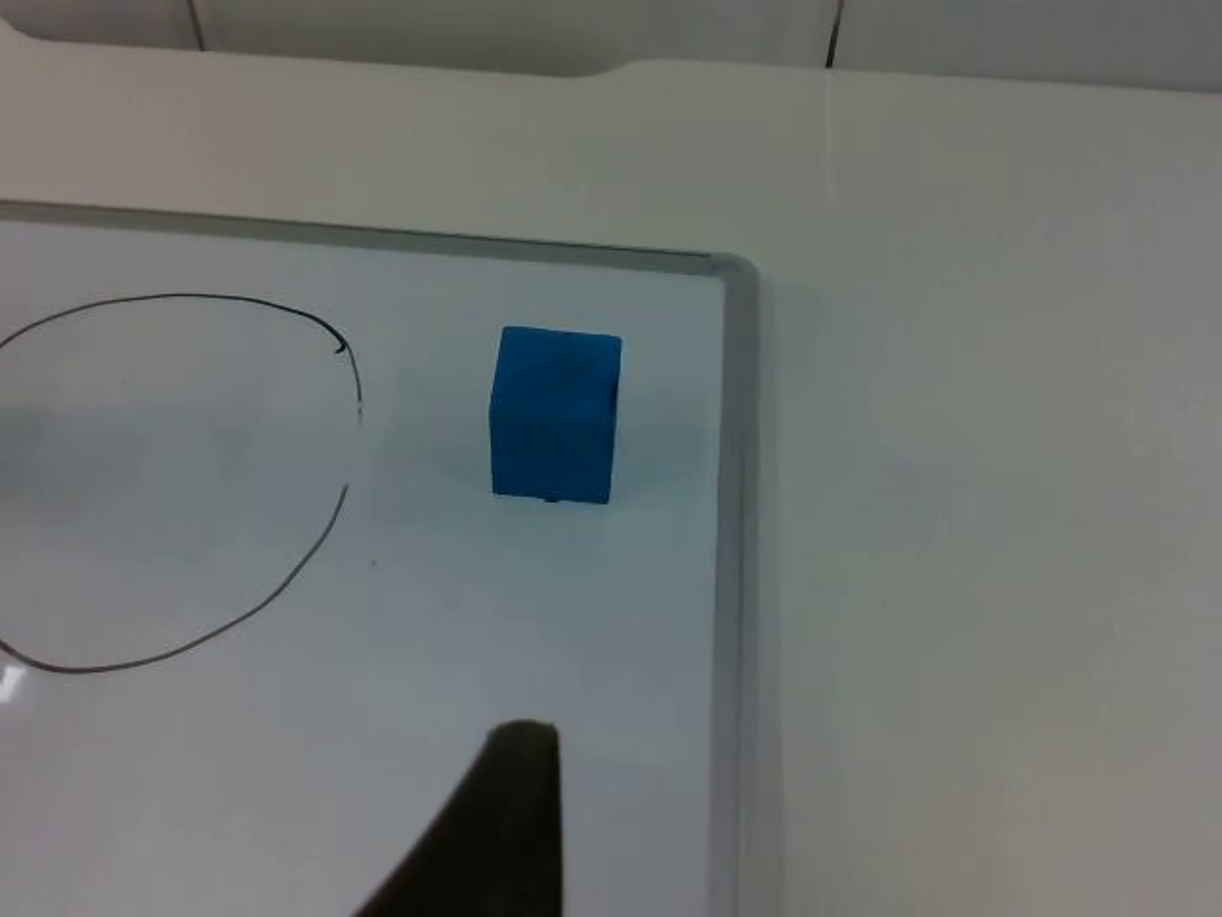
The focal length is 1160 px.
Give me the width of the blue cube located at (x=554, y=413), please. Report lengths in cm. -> That'd be about 4.9 centimetres.
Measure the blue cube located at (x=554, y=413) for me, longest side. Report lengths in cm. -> Around 6.8 centimetres long.
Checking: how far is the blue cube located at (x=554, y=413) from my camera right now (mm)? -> Roughly 442 millimetres.
